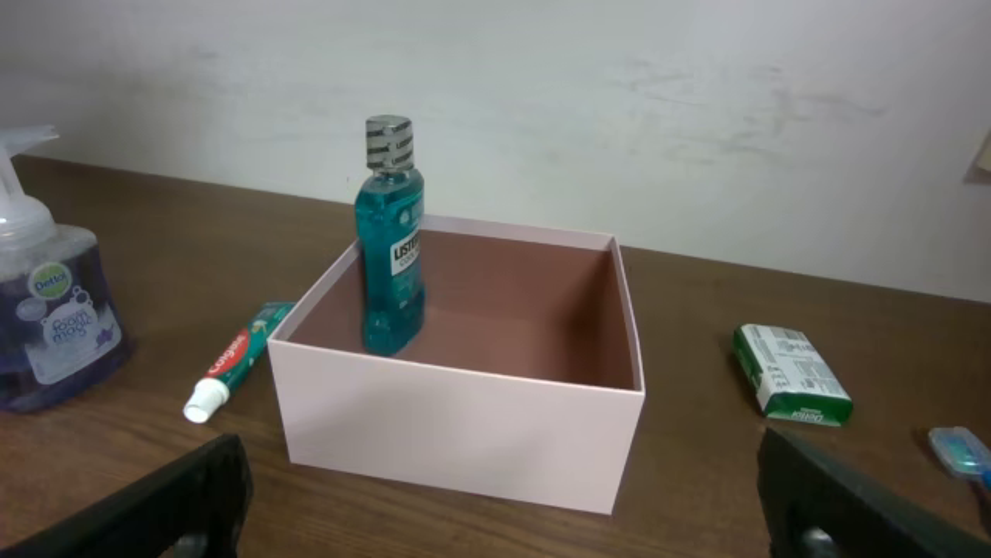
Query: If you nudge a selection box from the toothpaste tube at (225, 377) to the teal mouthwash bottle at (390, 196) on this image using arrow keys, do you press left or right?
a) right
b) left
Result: a
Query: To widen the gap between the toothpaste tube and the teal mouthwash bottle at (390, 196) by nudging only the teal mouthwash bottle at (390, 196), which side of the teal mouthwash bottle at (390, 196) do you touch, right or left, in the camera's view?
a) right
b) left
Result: b
